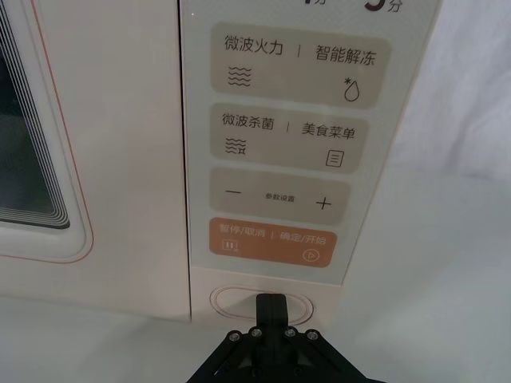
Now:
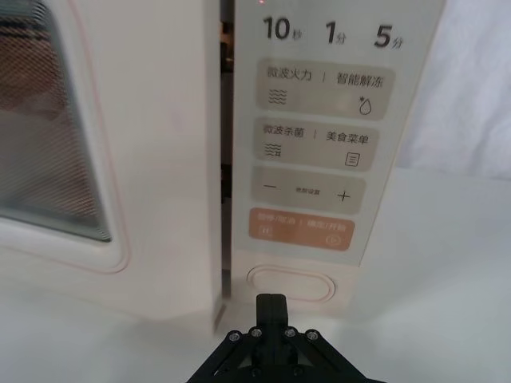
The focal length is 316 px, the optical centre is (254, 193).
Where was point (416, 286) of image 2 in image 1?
[400, 296]
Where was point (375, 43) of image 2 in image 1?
[366, 5]
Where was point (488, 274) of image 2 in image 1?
[474, 279]
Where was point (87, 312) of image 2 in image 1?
[14, 345]
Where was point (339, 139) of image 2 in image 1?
[319, 132]
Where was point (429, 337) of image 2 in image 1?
[416, 356]
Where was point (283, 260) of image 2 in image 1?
[252, 278]
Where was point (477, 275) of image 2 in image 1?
[463, 282]
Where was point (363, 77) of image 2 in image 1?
[350, 52]
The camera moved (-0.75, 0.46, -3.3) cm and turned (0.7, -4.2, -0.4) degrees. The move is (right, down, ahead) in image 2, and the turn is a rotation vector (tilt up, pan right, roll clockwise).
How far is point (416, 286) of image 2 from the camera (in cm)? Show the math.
Match in image 1: (400, 296)
Lens distortion: small
Corrected for the turn = (400, 296) rotated by (-0.7, 4.2, 0.4) degrees = (429, 305)
Shift in y = 305 - 286 = 19 px
Pixels from centre = 305 - 193 = 112 px
Depth = (focal length · move down - pixels from centre · move ahead) / shift = (316 · 0.46 - 112 · (-3.3)) / 19 = (145.36 - (-369.6)) / 19 = 514.96 / 19 = 27.1 cm
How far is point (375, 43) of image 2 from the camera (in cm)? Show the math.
Match in image 1: (366, 5)
Lens distortion: small
Corrected for the turn = (366, 5) rotated by (-0.7, 4.2, 0.4) degrees = (393, 6)
Shift in y = 6 - 43 = -37 px
Pixels from centre = 6 - 193 = -187 px
Depth = (focal length · move down - pixels from centre · move ahead) / shift = (316 · 0.46 - (-187) · (-3.3)) / (-37) = (145.36 - 617.1) / (-37) = -471.74 / (-37) = 12.7 cm
